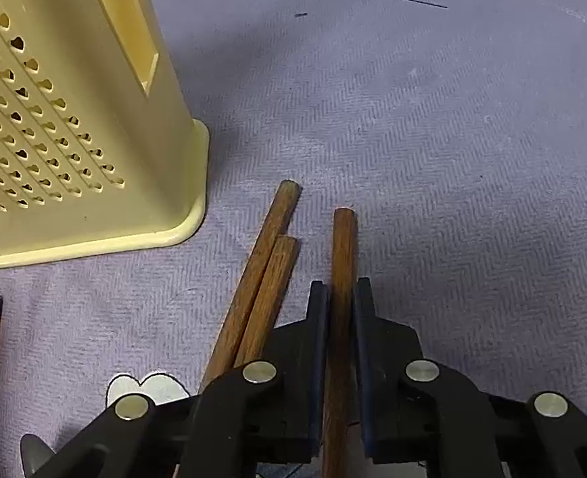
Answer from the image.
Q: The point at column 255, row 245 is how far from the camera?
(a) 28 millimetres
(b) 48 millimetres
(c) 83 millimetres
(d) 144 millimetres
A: (d)
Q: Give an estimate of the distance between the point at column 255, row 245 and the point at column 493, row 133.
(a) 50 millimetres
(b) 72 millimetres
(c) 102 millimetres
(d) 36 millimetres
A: (c)
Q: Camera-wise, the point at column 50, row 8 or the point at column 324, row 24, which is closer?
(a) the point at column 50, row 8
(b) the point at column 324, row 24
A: (a)
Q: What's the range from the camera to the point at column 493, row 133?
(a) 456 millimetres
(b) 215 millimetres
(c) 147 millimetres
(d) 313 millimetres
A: (c)
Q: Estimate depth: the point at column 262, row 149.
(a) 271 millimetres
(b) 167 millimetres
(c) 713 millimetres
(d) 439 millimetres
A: (b)
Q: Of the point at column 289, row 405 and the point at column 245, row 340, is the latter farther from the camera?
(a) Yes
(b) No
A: (a)
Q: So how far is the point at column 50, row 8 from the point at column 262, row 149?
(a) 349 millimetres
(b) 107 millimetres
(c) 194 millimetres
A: (b)
